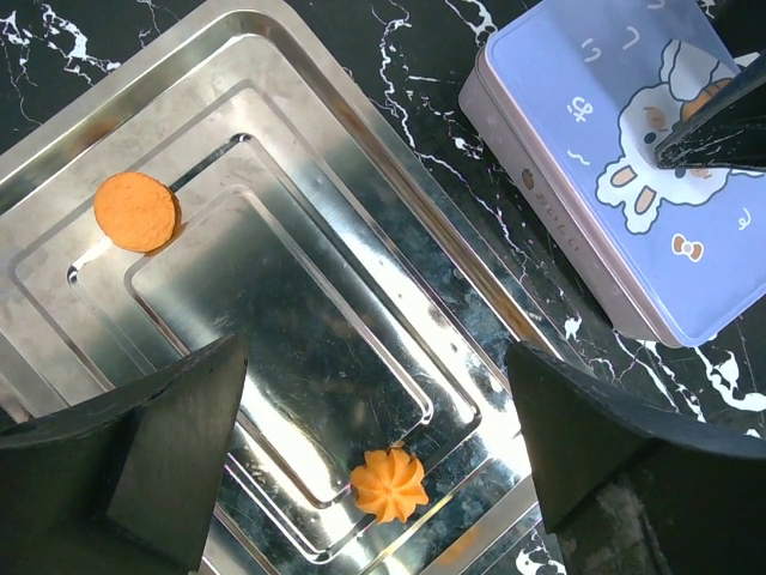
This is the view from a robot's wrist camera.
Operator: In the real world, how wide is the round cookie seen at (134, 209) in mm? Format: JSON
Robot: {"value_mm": 43}
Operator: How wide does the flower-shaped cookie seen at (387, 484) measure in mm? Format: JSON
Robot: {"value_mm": 37}
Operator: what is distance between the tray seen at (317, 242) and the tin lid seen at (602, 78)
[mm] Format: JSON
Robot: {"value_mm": 174}
